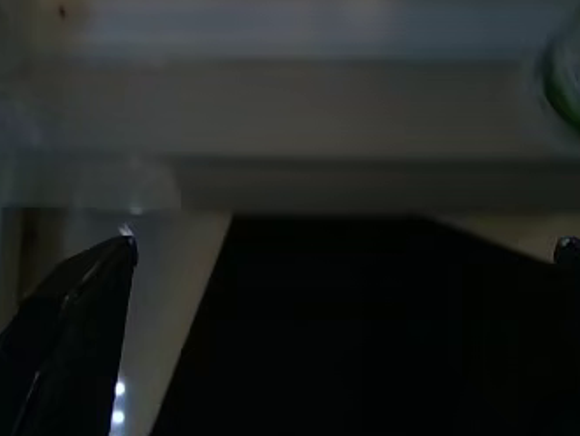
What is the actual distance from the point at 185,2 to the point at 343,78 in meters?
0.090

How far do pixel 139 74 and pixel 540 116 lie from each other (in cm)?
20.5

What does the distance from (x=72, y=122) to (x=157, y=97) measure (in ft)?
0.151

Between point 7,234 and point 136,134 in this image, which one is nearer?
point 136,134

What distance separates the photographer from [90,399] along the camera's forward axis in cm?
8.8

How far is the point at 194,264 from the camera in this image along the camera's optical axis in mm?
680

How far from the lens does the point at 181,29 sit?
0.361 m

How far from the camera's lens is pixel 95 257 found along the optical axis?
9.9cm

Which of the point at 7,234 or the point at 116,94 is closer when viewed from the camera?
the point at 116,94

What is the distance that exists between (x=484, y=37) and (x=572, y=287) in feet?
0.902

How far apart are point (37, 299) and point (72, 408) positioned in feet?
0.052

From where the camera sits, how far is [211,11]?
0.356 metres

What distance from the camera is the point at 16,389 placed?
0.073m

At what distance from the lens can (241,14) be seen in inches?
14.01

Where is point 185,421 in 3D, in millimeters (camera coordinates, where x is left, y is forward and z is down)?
(95, 647, 185)

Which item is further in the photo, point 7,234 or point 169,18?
point 7,234

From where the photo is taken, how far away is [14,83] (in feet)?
1.214

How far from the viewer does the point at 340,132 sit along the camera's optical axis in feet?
1.172

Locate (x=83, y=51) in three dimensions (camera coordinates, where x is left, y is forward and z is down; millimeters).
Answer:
(109, 366, -88)

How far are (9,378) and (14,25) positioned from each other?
0.315m

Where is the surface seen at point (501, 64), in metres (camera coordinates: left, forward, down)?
(-0.108, 0.352, -0.079)
